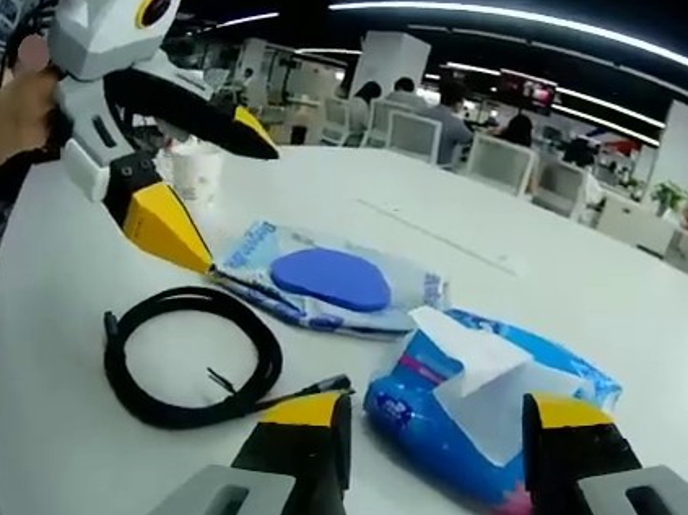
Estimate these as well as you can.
Depth reading at the surface at column 633, row 91? In inches, please.
Answer:
Close to 132.3 inches.
Assess if the surface at column 389, row 238 is at a larger distance from the camera than the surface at column 405, row 361. Write 1 for yes and 0 for no.
Answer:
1
Given 10 inches, is the surface at column 400, row 457 nearer the camera than that? Write 1 for yes and 0 for no.
Answer:
1
How far back from the lens is the tissue pack seen at column 488, row 408? In inches, please.
Answer:
5.4 inches from the camera.
what is distance of the surface at column 613, row 455 to the camera
In inches, please.
Answer:
The camera is 2.0 inches from the surface at column 613, row 455.
Please determine how far apart the surface at column 400, row 457 and the tissue pack seen at column 488, row 408 are. In inches, please.
Answer:
2.6 inches or so.
